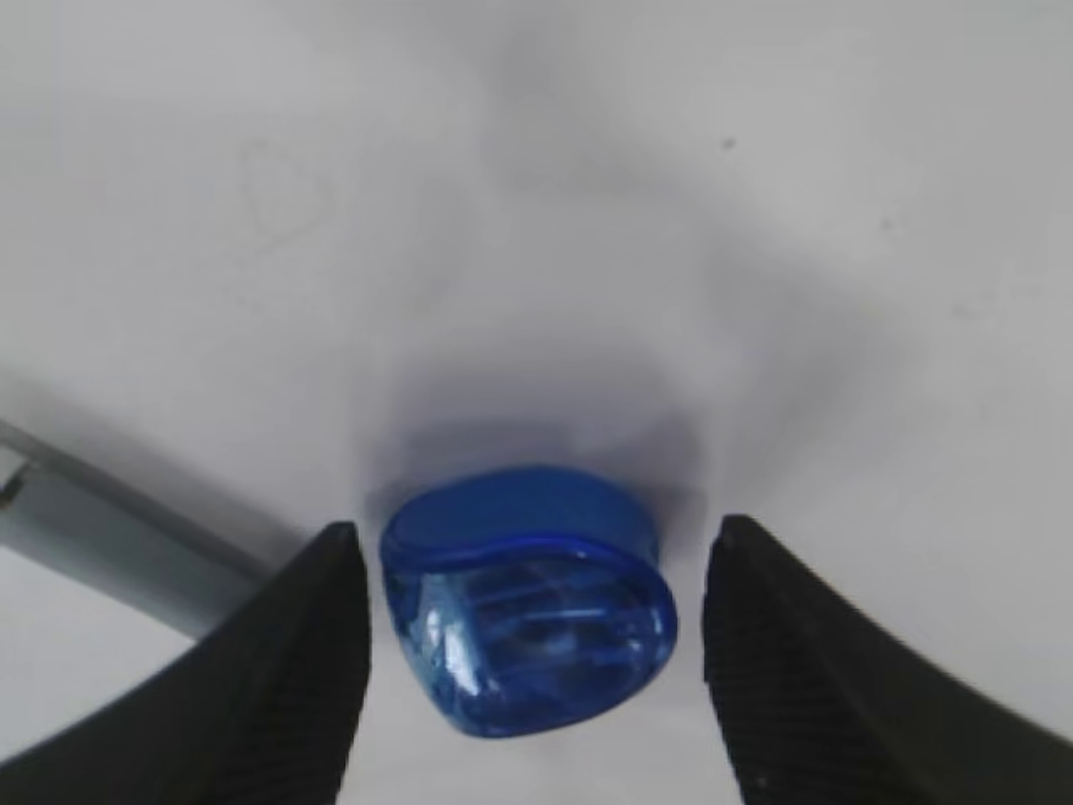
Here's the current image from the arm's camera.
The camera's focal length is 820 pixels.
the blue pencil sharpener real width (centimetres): 4
